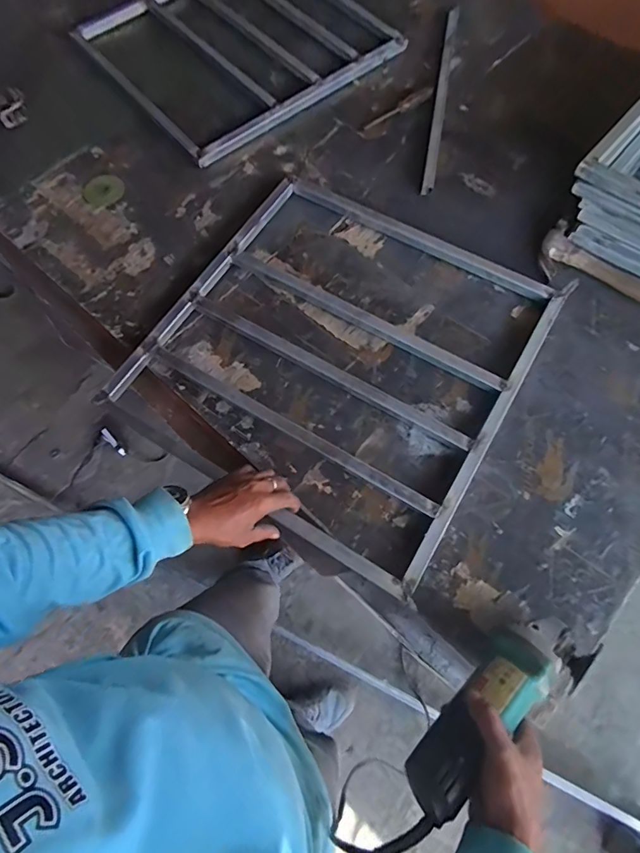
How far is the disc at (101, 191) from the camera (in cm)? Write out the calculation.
Edge pixels: (82, 191), (124, 191)
True span ≈ 8.3 cm
Apparent span = 124 - 82 = 42 px
Focal length ≈ 450 px
Depth = focal length × true span / apparent span = 450 × 8.3 / 42 = 88.9 cm
